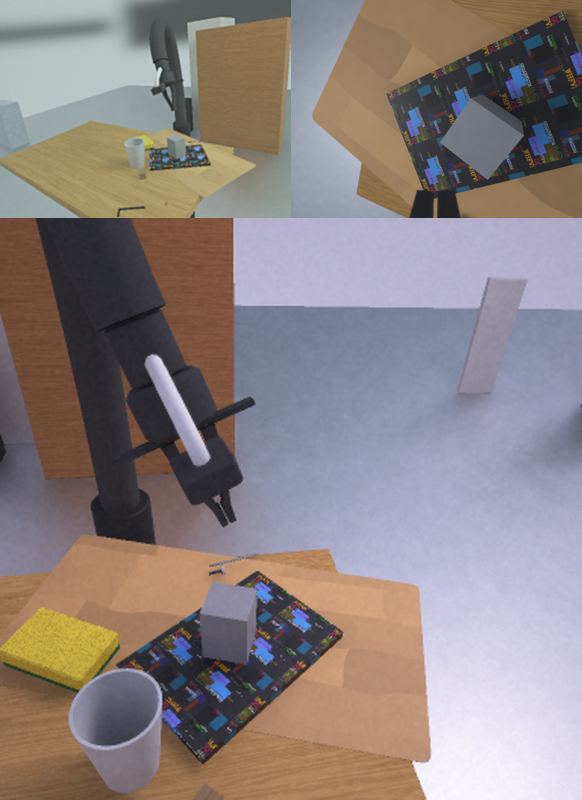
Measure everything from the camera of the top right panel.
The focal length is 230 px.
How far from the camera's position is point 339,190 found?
4.438 ft

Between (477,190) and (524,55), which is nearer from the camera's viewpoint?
(524,55)

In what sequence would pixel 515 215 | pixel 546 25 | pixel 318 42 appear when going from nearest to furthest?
pixel 546 25 → pixel 515 215 → pixel 318 42

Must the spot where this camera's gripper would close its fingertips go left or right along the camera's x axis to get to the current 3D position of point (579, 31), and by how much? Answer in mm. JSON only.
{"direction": "right", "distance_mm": 146}

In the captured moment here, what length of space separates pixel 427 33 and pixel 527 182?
0.22 metres

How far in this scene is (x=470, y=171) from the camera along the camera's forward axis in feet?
0.89

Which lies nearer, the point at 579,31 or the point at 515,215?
the point at 579,31

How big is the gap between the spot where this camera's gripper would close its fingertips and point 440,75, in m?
0.20

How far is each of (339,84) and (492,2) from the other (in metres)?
0.24

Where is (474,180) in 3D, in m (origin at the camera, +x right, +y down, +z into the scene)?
(0.045, 0.085, 0.270)

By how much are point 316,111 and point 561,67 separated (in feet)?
1.12

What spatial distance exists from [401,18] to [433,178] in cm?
21.0

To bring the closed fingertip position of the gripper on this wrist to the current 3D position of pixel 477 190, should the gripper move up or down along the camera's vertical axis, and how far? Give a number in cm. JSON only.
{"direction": "down", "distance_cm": 6.2}

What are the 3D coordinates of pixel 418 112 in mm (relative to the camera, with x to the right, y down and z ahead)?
(-23, 5, 285)

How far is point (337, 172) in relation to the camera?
4.415ft

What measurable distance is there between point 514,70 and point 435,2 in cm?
12.7

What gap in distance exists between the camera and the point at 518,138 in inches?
7.06

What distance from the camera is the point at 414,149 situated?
0.29m

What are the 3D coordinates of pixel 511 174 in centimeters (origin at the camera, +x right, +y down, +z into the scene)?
(8.5, 7.3, 25.5)

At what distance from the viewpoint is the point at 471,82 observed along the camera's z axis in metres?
0.26

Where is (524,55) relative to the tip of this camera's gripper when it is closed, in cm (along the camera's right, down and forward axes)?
(9.3, -9.7, 14.8)

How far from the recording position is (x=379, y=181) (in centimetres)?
33.1

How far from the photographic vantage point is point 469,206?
288 millimetres

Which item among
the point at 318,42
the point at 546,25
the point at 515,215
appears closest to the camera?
the point at 546,25

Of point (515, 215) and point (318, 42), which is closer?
point (515, 215)

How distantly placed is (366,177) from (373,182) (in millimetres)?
14

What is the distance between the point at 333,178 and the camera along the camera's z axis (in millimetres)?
1362
